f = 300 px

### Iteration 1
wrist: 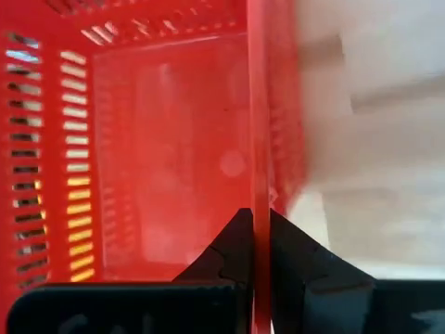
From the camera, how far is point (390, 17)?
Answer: around 149 millimetres
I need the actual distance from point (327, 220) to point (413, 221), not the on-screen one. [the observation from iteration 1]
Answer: around 48 millimetres
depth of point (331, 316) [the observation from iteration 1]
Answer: around 47 millimetres

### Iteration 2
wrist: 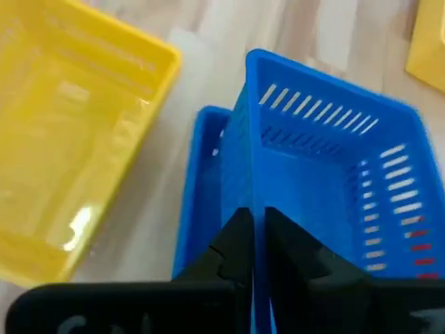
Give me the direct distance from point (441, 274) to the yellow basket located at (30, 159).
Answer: around 254 millimetres
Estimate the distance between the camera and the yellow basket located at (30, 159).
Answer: around 209 millimetres
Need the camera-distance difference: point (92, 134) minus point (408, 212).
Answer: around 62 millimetres

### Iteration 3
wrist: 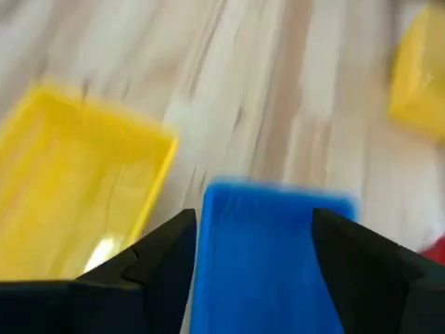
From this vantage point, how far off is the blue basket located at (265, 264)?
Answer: around 260 millimetres

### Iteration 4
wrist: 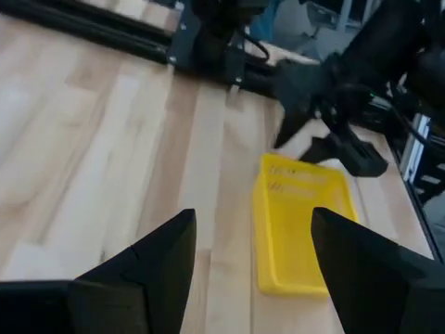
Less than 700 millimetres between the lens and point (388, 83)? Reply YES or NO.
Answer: YES
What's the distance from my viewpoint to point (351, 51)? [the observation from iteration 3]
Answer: around 380 millimetres
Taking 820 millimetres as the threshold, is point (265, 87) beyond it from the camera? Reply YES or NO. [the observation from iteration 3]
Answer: NO
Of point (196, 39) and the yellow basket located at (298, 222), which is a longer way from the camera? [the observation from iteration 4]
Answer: point (196, 39)
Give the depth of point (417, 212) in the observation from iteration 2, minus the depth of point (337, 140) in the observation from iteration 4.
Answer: -163 millimetres
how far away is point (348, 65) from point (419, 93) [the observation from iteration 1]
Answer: around 39 millimetres
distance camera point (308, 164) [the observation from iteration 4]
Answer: around 363 millimetres
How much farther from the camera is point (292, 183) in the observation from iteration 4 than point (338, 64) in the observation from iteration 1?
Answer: 208 millimetres
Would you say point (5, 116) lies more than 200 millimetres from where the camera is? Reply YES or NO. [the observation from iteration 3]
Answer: YES
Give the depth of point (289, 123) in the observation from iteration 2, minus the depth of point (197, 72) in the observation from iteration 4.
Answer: -281 millimetres
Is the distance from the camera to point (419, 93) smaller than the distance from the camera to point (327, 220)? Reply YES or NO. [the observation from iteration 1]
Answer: YES
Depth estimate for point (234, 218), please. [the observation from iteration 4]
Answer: around 346 millimetres
